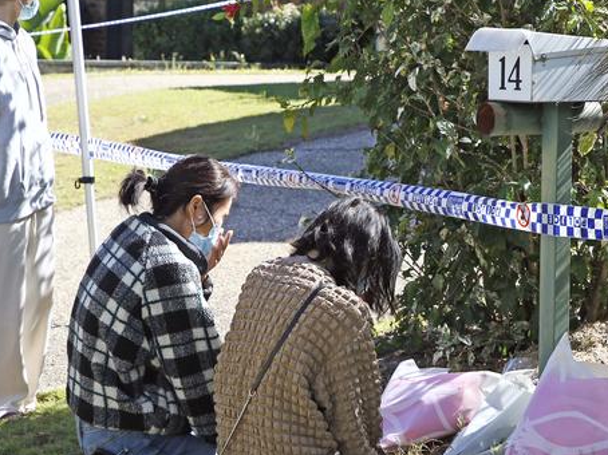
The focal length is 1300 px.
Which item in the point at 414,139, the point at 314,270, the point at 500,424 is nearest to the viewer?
the point at 314,270

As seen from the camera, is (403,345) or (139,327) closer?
(139,327)

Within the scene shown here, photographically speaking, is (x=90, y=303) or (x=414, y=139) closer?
(x=90, y=303)

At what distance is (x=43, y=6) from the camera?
66.9ft

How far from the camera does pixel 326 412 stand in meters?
3.99

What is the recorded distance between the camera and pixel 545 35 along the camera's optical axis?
15.0ft

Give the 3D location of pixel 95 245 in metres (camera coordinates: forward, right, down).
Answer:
(6.91, -1.11, 0.10)

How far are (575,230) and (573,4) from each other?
934 millimetres

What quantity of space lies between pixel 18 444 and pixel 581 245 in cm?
254

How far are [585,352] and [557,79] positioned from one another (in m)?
1.48

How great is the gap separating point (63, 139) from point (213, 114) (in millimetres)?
6154

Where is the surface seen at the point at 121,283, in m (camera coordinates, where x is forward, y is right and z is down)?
(4.37, -0.62, 0.19)

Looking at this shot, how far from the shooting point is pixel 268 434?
3.96 metres

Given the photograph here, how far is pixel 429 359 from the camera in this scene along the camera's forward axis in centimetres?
588

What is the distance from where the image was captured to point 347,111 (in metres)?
15.1

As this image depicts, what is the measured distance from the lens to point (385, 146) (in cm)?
584

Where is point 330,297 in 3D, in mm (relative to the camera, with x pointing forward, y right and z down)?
(3927, 79, 213)

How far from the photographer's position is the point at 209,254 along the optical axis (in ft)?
15.4

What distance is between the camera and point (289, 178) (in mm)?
6196

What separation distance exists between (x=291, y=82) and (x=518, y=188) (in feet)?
41.5

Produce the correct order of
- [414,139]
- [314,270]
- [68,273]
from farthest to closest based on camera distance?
[68,273] → [414,139] → [314,270]

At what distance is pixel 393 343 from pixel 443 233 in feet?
2.30

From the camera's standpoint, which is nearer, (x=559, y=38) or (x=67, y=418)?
(x=559, y=38)
